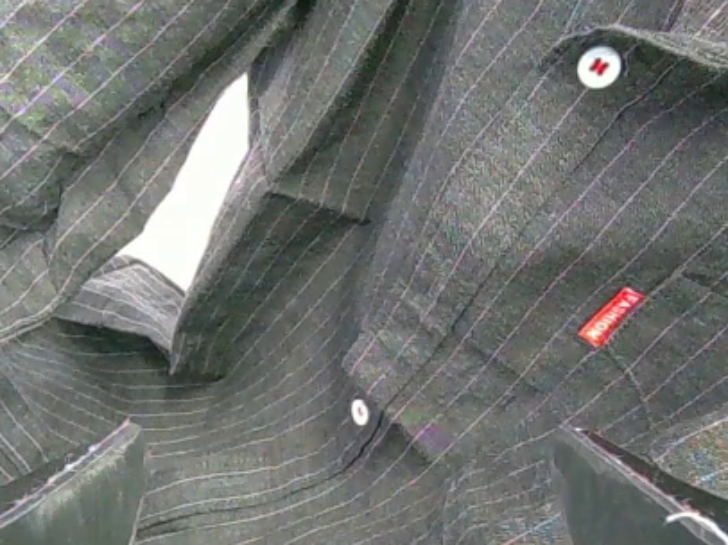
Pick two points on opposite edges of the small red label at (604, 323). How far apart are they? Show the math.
Real size ≈ 2.3 cm
Edge pixels: (586, 342), (637, 291)
Apparent size = √((637 - 586)² + (342 - 291)²) = 72 px
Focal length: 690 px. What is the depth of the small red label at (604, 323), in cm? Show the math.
Depth = focal length × real size / apparent size = 690 × 2.3 / 72 = 22.0 cm
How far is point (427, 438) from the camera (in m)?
0.266
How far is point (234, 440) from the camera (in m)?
0.371
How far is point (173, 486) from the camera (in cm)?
32.5
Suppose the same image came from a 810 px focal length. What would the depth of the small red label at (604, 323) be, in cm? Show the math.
Depth = focal length × real size / apparent size = 810 × 2.3 / 72 = 25.9 cm
